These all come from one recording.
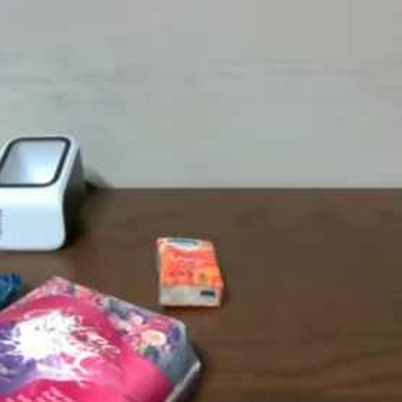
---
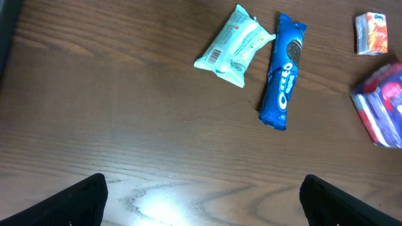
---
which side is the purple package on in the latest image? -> Right.
